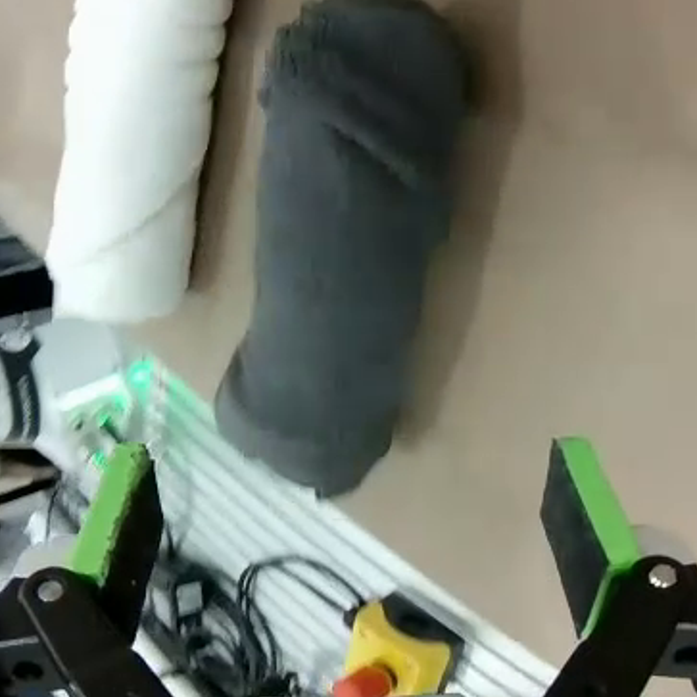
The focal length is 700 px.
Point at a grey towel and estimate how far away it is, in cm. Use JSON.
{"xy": [363, 95], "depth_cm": 23.3}
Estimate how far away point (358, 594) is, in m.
0.59
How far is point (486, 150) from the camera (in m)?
0.28
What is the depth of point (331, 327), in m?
0.26
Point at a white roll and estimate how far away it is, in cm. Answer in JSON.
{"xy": [144, 37], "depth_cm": 32.3}
